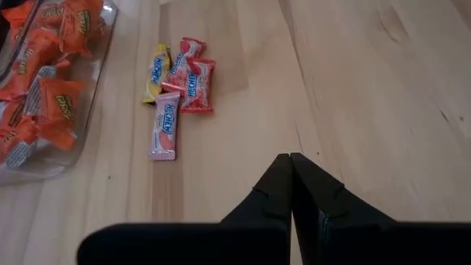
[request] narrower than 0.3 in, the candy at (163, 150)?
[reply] No
